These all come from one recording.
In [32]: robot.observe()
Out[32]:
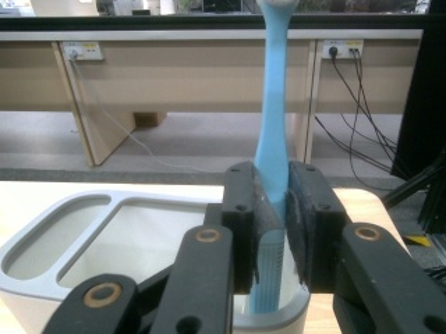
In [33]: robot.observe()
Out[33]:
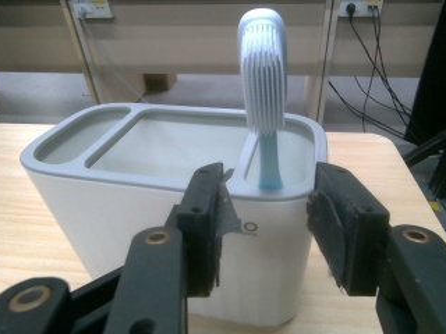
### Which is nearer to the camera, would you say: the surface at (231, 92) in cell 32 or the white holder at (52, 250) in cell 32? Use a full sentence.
Depth-wise, of the surface at (231, 92) in cell 32 and the white holder at (52, 250) in cell 32, the nearer is the white holder at (52, 250) in cell 32.

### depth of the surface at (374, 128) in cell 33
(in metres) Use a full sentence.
The surface at (374, 128) in cell 33 sits 1.65 m from the camera.

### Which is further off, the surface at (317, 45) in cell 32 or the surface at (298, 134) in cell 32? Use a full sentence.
Out of the surface at (317, 45) in cell 32 and the surface at (298, 134) in cell 32, the one further from the camera is the surface at (298, 134) in cell 32.

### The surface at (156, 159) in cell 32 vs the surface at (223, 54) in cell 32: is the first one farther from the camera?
yes

